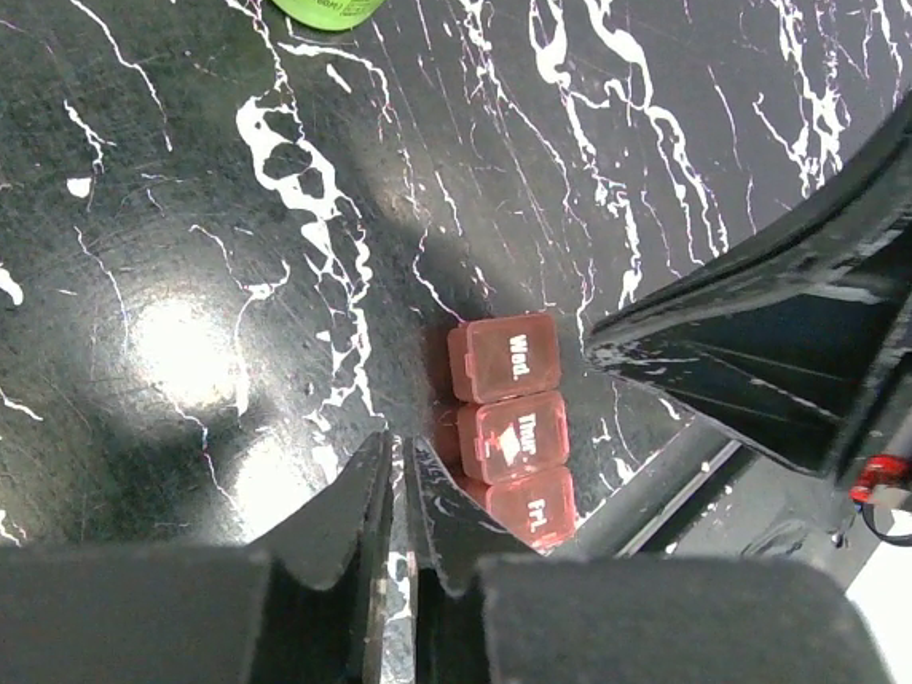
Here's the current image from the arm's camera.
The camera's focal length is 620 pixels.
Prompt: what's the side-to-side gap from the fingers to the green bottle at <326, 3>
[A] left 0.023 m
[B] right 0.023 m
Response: [A]

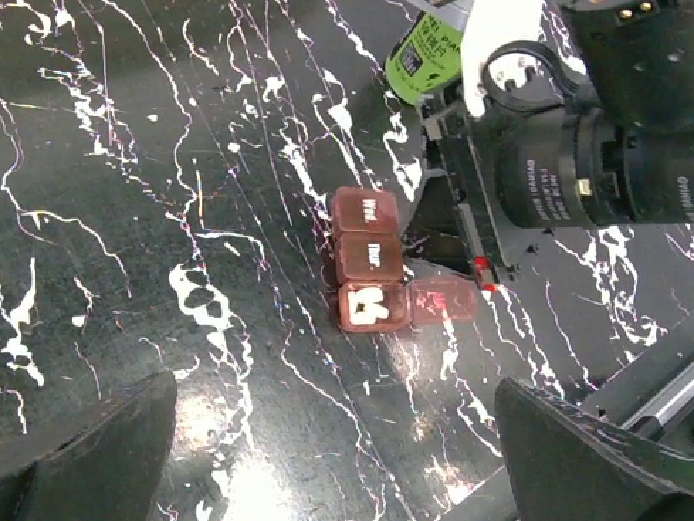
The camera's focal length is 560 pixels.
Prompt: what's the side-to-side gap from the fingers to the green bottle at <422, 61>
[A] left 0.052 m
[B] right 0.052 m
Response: [B]

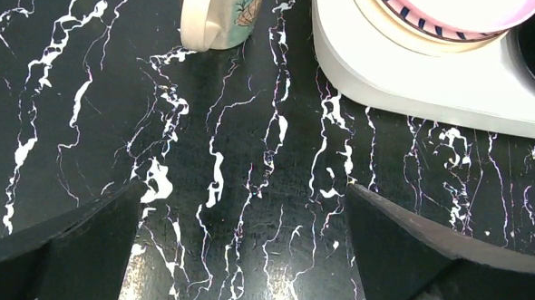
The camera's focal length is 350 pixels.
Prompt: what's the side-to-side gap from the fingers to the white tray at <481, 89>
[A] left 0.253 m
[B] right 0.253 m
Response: [B]

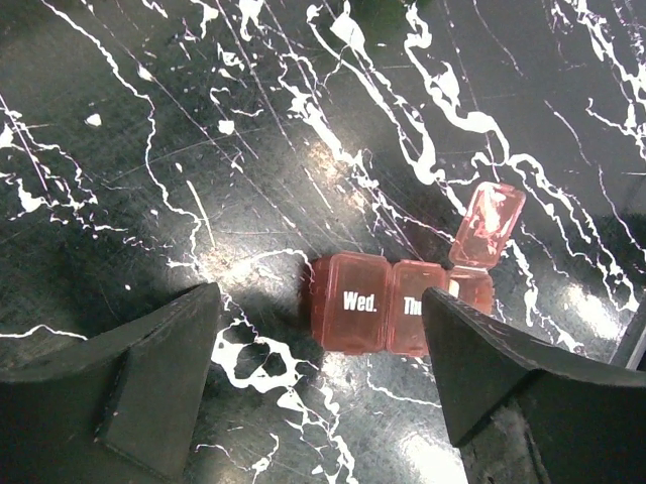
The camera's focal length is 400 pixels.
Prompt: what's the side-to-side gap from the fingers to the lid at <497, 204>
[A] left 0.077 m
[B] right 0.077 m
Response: [B]

